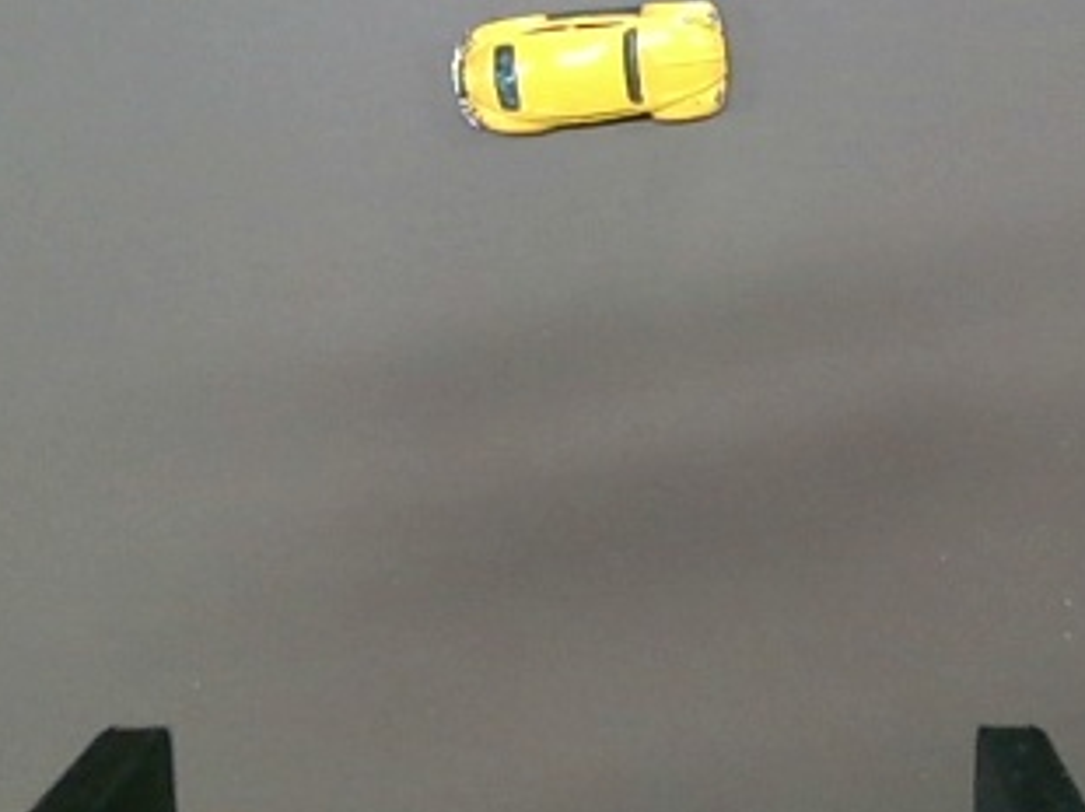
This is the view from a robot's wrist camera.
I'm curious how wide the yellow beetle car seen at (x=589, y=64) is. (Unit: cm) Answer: 4.3
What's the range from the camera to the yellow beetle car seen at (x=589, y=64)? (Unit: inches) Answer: 20.9
